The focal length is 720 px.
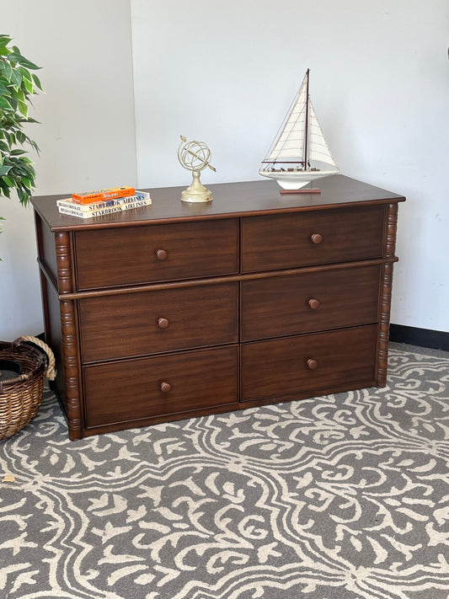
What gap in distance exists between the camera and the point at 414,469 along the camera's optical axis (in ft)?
7.25

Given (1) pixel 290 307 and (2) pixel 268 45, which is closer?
(1) pixel 290 307

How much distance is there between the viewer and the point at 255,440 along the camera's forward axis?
7.81 ft

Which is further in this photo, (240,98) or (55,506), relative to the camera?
(240,98)

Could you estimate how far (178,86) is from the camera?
125 inches

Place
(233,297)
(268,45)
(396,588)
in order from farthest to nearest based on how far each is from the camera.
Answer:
(268,45) > (233,297) > (396,588)

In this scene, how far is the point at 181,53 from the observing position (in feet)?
10.2

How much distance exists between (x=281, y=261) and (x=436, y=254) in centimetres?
91

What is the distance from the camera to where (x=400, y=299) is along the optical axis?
315cm

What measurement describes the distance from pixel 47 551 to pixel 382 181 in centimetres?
200

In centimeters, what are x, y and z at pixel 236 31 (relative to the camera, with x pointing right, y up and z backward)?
(5, 112, -303)

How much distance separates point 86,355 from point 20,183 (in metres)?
0.58

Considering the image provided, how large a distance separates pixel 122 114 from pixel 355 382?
1541 millimetres

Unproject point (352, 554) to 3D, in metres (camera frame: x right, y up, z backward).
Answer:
(0.32, -0.65, -1.84)

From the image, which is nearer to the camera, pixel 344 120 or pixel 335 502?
pixel 335 502

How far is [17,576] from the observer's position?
1.75 meters

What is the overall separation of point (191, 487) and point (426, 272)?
1511 millimetres

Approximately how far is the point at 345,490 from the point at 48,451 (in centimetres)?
94

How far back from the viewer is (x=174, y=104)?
3.19m

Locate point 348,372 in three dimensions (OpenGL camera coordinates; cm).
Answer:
(46, -27, -271)

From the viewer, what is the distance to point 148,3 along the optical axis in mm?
3098

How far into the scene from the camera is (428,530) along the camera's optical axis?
1.93 metres

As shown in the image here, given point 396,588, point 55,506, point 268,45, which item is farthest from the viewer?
point 268,45
